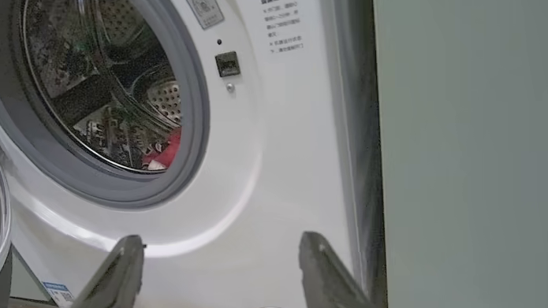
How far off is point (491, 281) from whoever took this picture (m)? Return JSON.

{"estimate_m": 0.437}

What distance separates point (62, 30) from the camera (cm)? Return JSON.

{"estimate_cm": 67.6}

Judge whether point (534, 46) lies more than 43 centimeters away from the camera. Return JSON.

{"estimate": false}

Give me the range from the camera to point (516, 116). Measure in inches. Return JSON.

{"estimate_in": 13.7}

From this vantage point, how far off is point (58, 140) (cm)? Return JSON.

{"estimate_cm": 55.8}

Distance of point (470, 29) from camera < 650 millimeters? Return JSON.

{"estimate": true}

